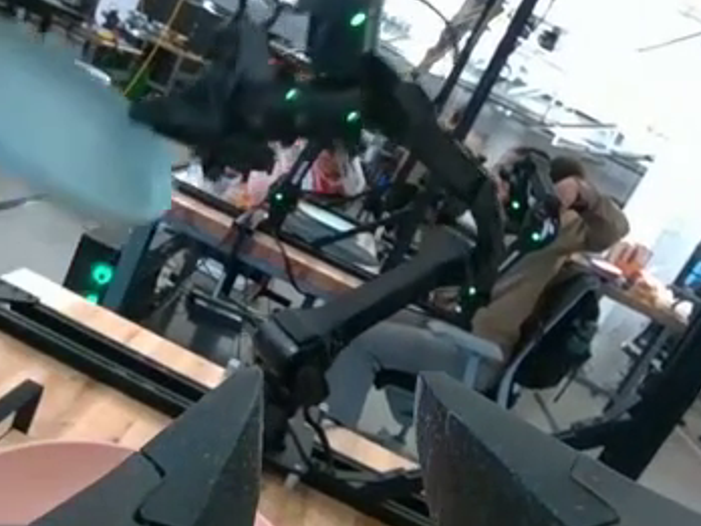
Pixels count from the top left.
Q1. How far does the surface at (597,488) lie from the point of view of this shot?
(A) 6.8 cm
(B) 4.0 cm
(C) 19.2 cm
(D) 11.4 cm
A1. A

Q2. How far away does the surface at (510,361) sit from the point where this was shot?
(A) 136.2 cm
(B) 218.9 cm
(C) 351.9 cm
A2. B

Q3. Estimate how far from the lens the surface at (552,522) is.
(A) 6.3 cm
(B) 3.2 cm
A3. A

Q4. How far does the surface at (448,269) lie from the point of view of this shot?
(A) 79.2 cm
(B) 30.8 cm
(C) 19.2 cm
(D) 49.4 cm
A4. A

